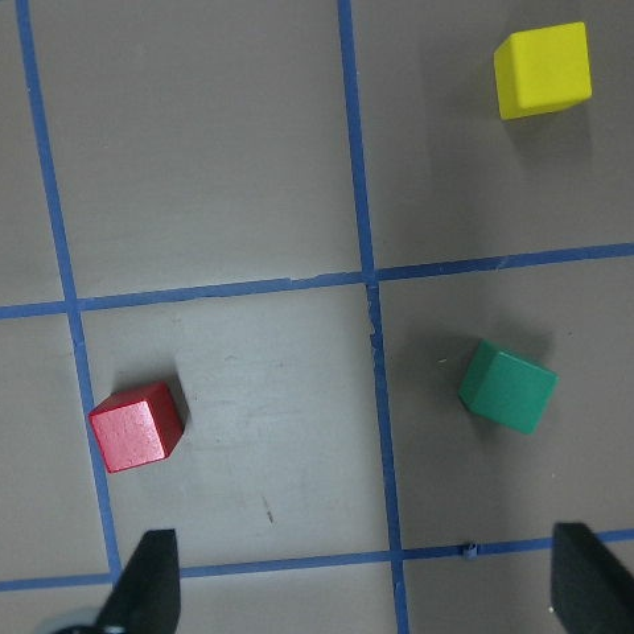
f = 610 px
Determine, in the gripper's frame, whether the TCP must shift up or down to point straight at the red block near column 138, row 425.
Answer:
down
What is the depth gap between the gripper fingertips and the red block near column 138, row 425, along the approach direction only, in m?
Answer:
0.294 meters
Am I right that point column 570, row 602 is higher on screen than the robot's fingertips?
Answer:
no
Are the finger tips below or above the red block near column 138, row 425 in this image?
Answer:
below
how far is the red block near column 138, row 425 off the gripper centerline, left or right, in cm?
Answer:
left by 14.4 centimeters
